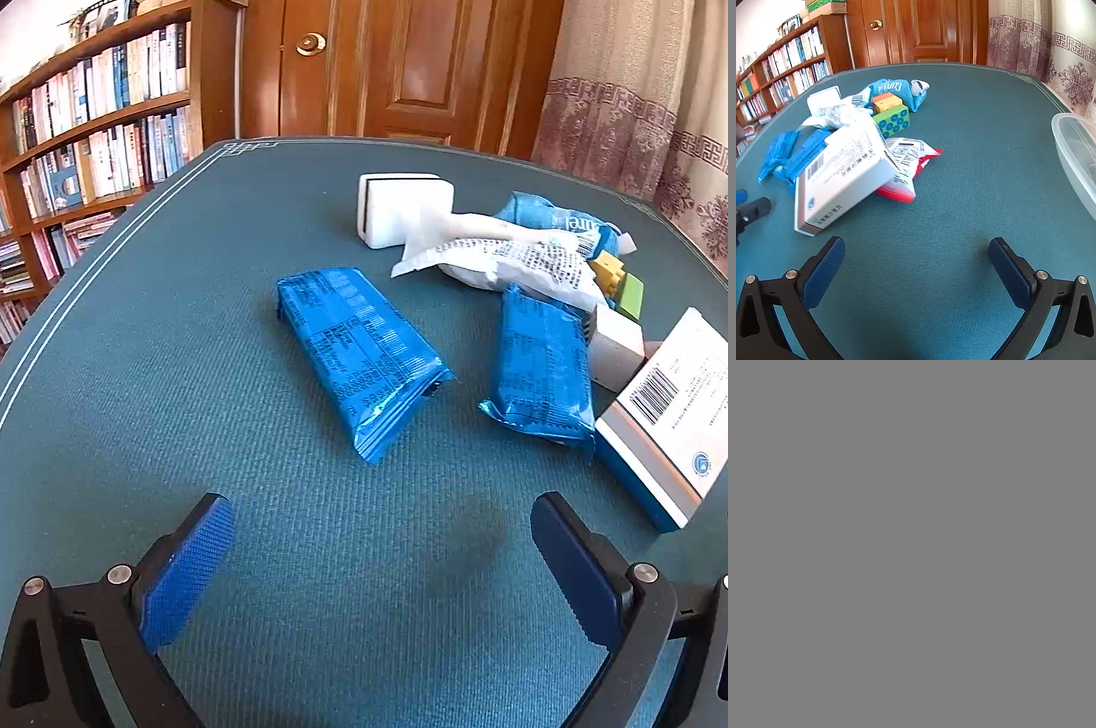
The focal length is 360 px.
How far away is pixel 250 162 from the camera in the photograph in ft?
1.231

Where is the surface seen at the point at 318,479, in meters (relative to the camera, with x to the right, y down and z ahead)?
(-0.017, 0.041, 0.125)

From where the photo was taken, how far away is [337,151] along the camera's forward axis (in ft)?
1.347

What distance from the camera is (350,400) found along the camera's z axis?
12.6 centimetres

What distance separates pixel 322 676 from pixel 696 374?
0.199 meters

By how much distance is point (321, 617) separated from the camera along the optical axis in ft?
0.298

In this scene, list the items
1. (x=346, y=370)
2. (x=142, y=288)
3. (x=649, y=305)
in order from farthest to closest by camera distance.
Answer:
(x=649, y=305), (x=142, y=288), (x=346, y=370)

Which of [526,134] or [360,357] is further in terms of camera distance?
[526,134]

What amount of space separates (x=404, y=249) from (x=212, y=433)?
0.556 feet

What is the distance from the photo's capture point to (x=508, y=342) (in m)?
0.145

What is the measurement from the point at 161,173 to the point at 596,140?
1042 mm

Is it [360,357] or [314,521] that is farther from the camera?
[360,357]

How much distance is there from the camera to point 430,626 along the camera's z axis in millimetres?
89

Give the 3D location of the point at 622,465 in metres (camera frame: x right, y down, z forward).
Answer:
(0.105, 0.040, 0.116)

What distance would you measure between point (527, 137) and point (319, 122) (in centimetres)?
59.5

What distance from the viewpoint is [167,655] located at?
0.075 meters

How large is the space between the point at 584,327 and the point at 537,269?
0.042 metres

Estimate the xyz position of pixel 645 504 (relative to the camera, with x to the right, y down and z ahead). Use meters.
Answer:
(0.117, 0.057, 0.109)

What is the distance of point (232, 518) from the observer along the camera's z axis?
108 mm

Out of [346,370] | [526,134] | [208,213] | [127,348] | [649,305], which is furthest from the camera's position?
[526,134]

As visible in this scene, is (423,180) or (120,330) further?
(423,180)

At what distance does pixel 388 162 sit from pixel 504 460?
1.223 ft

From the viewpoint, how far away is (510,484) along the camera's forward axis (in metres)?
0.125
